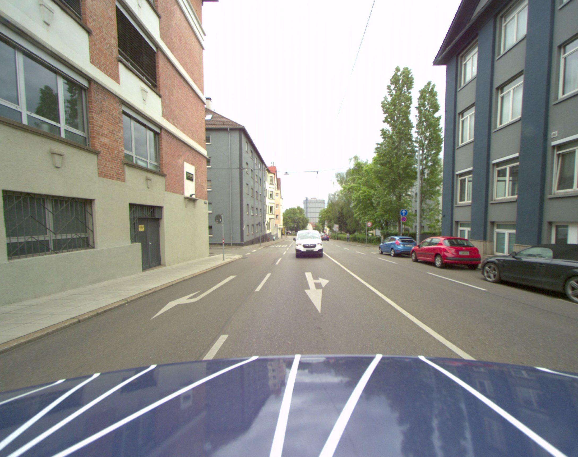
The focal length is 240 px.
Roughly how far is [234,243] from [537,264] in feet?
85.0

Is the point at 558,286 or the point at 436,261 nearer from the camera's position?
the point at 558,286

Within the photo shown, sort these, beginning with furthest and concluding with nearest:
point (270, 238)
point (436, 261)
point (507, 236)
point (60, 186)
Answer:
1. point (270, 238)
2. point (507, 236)
3. point (436, 261)
4. point (60, 186)

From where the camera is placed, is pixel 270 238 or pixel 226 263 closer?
pixel 226 263

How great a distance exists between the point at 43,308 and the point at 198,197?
35.2 ft

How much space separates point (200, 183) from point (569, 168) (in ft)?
60.3

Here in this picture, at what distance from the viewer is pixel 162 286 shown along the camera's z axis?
8.30 m

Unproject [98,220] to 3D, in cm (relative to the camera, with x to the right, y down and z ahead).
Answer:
(-618, -26, 813)

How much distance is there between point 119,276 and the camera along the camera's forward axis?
29.3 feet

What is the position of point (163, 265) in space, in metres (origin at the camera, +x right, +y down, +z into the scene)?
(-6.02, 1.79, 11.87)

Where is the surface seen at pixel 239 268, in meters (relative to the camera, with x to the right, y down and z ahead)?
(-2.54, 2.11, 12.60)

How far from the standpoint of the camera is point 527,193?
34.2ft

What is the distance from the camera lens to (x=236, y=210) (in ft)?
93.4

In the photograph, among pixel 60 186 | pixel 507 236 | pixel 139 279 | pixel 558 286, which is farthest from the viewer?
pixel 507 236

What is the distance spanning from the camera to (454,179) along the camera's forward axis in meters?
15.7

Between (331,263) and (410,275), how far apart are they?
4336mm

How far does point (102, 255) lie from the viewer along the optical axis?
822 cm

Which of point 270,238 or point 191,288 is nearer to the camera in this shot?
point 191,288

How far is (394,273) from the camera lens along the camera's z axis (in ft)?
31.8

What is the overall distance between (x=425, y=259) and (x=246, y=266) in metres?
9.40

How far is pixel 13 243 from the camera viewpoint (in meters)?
5.96

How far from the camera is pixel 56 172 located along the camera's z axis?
265 inches

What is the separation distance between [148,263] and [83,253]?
335 cm
